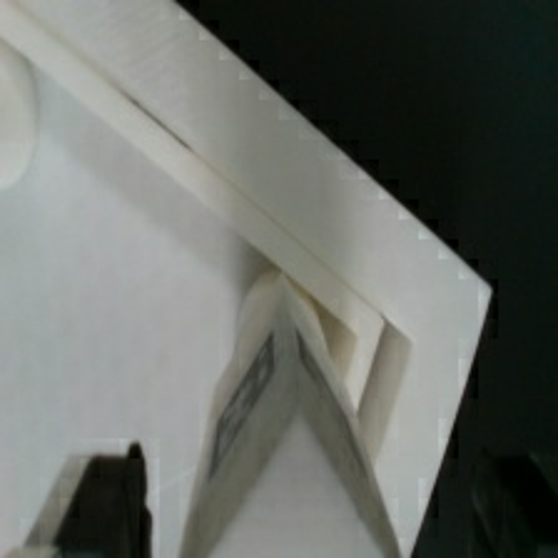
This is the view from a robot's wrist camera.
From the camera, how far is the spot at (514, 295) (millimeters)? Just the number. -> 157
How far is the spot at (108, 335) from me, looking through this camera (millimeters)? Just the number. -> 147
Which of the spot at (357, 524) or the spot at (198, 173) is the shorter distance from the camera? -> spot at (357, 524)
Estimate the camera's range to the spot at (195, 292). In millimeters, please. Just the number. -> 147
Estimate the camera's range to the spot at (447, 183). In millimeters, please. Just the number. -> 151
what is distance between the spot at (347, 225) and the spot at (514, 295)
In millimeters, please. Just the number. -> 81
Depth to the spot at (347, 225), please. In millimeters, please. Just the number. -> 122
